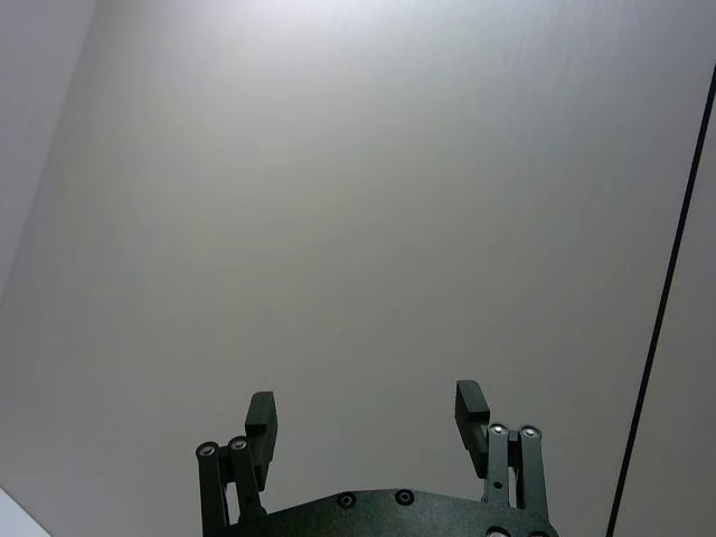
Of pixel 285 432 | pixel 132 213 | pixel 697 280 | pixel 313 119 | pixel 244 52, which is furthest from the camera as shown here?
pixel 132 213

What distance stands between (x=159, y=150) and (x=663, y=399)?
66.3cm

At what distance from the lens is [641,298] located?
34.0cm

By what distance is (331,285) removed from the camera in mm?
478

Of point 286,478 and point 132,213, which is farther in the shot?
point 132,213

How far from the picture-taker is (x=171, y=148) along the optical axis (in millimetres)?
630

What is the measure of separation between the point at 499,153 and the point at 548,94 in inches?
2.61

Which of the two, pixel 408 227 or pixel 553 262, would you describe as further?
pixel 408 227

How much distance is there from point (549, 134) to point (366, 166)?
184 millimetres

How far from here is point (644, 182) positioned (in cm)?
35.0

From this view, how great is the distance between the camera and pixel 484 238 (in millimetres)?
406

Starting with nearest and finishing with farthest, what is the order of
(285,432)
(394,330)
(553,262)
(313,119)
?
(553,262), (394,330), (285,432), (313,119)

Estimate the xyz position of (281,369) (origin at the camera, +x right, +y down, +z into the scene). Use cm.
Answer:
(-8.2, 11.3, 49.4)

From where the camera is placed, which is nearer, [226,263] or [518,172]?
[518,172]

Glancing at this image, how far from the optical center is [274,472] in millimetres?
477

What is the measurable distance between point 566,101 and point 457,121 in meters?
0.099

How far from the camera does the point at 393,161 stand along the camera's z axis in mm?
464

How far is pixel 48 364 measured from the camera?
692 millimetres

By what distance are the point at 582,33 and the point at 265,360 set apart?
0.455 meters

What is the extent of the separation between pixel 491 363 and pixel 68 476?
626mm

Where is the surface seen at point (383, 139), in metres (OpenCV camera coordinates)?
(0.030, -0.139, 0.473)

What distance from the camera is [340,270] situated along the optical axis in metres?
0.476

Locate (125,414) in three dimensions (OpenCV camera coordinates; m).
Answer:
(-0.314, 0.200, 0.599)
